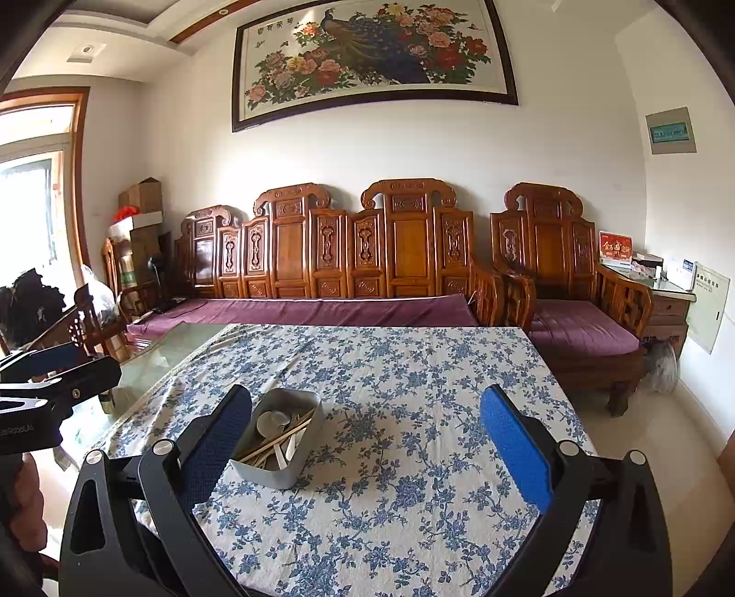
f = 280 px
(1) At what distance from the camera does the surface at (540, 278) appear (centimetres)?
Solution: About 135.8 cm.
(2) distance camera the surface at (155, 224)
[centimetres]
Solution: About 166.9 cm.
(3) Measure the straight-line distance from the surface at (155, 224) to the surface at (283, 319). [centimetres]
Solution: About 145.9 cm.
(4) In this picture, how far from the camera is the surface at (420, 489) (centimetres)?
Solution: About 37.1 cm.
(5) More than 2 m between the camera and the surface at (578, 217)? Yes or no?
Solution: No.
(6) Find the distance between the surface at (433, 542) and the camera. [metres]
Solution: About 0.279 m.
